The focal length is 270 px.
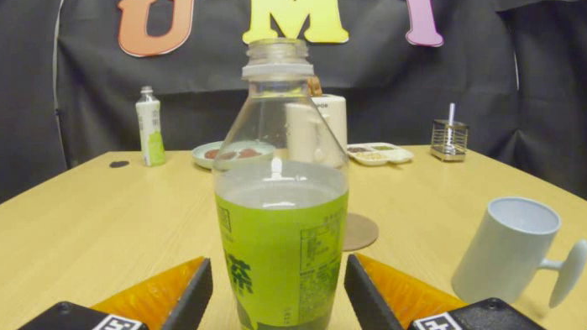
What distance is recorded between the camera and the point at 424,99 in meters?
0.803

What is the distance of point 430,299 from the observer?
0.302ft

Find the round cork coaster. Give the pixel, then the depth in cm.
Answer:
(361, 232), 29.0 cm

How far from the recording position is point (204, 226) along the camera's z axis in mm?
314

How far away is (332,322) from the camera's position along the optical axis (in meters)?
0.172

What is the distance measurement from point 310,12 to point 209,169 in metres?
0.632

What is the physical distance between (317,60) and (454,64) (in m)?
0.511

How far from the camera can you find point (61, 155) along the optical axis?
0.680 meters

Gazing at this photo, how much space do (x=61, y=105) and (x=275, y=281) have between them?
39.13 inches

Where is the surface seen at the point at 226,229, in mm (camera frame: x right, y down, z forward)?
(-29, 33, 113)

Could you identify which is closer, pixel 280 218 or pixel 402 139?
pixel 280 218

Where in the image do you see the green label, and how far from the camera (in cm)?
[281,216], 10.2 cm

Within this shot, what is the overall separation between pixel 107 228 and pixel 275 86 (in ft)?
1.015

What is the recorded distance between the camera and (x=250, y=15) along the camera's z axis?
2.329ft

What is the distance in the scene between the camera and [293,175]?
0.106 metres

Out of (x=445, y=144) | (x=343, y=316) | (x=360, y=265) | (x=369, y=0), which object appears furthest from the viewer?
(x=369, y=0)

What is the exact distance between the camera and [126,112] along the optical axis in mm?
713

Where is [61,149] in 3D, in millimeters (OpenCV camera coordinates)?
(-803, -49, 679)

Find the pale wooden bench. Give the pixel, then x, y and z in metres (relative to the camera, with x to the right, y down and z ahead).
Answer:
(71,241), at (-0.268, 0.112, 0.232)

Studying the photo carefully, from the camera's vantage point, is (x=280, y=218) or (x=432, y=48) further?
(x=432, y=48)
